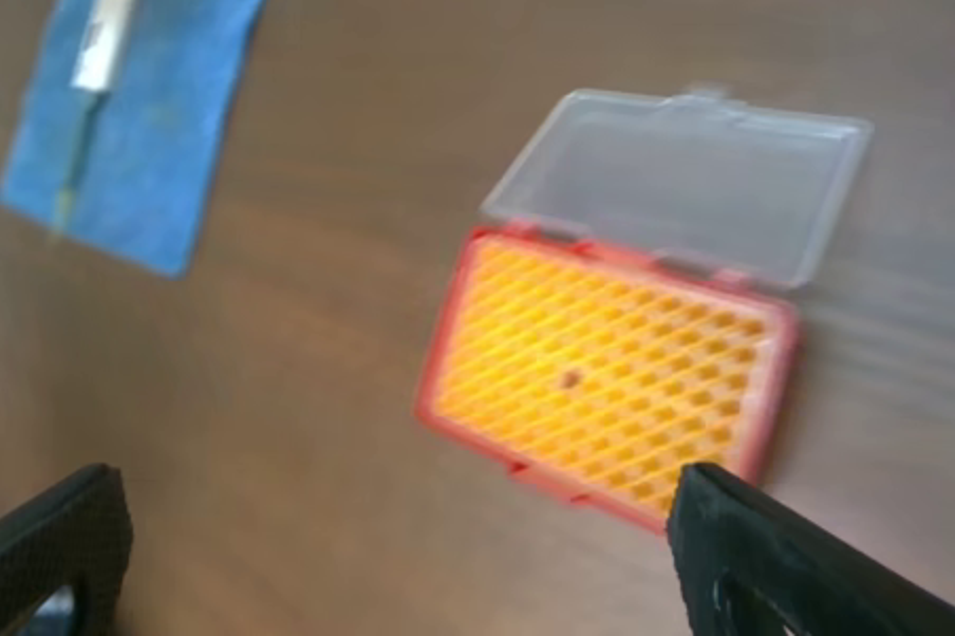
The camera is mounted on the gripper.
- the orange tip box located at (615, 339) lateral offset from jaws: Right 3.0 inches
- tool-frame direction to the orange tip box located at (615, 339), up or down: Down
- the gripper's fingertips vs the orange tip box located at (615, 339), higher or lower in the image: Lower
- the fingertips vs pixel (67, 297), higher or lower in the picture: Lower
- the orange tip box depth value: 9.9 inches
